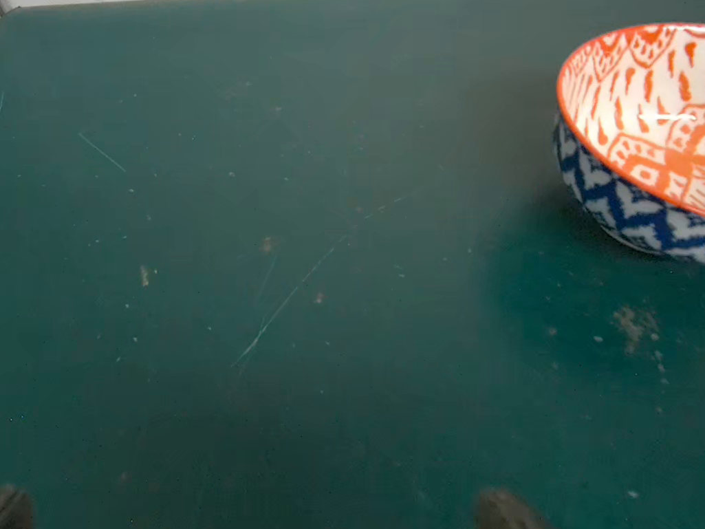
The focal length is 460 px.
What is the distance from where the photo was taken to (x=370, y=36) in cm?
34.5

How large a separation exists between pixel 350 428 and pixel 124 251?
139mm

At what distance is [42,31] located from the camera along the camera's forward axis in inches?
13.62

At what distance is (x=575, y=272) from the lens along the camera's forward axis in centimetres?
23.0

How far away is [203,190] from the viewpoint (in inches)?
9.71

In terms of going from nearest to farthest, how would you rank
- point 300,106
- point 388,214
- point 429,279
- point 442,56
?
1. point 429,279
2. point 388,214
3. point 300,106
4. point 442,56

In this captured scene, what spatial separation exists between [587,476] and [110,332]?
0.633 feet

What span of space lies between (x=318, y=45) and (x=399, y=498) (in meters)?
0.284

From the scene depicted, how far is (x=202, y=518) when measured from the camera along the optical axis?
15.8cm

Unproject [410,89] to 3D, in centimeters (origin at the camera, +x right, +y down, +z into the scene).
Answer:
(3.4, -10.5, 30.9)

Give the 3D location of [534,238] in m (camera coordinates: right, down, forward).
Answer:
(0.082, -0.012, 0.240)

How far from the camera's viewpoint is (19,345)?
188 millimetres

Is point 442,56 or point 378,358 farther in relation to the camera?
point 442,56

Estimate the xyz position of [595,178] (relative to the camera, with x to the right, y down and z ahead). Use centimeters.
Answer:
(9.1, -3.2, 20.5)

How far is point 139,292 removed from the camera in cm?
20.8

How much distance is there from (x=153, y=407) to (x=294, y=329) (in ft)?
0.220

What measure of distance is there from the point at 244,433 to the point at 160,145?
0.177 meters

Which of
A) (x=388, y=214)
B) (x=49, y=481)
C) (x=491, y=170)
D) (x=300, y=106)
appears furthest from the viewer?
(x=300, y=106)

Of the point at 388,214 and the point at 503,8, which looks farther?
the point at 503,8

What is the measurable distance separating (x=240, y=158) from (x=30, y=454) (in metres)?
0.176

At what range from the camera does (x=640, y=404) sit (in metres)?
0.197

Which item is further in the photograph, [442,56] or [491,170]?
[442,56]

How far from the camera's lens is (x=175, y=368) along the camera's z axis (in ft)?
0.617
